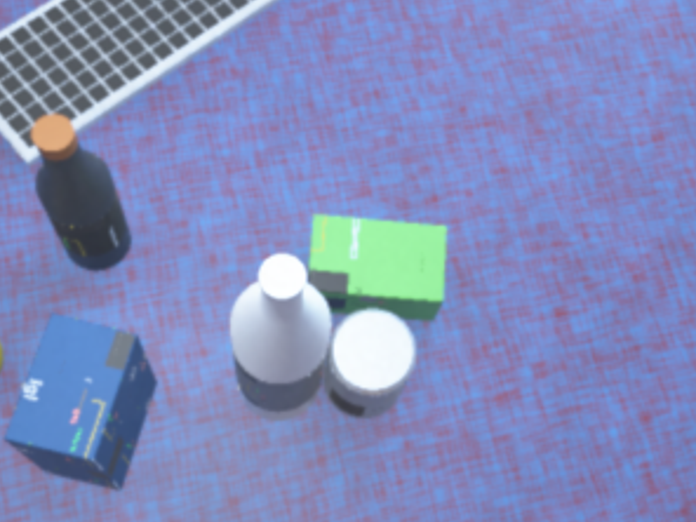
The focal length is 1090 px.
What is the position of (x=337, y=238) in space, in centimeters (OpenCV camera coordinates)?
(-0.8, -2.1, 99.8)

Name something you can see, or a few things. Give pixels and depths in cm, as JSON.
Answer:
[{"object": "bottle", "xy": [78, 196], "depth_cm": 89.7}, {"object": "can", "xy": [367, 363], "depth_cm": 91.6}, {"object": "box", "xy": [377, 266], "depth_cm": 99.1}]

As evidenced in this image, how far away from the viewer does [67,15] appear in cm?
111.3

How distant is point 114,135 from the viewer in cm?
108.9

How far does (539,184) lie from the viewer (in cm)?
110.2

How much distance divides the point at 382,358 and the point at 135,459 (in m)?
0.243

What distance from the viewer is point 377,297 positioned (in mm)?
986

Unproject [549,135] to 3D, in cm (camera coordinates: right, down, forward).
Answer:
(21.0, -13.2, 112.2)

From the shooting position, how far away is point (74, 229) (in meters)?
0.940

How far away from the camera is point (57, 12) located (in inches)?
43.70

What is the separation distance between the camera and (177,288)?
1.042m

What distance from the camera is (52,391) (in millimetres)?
839
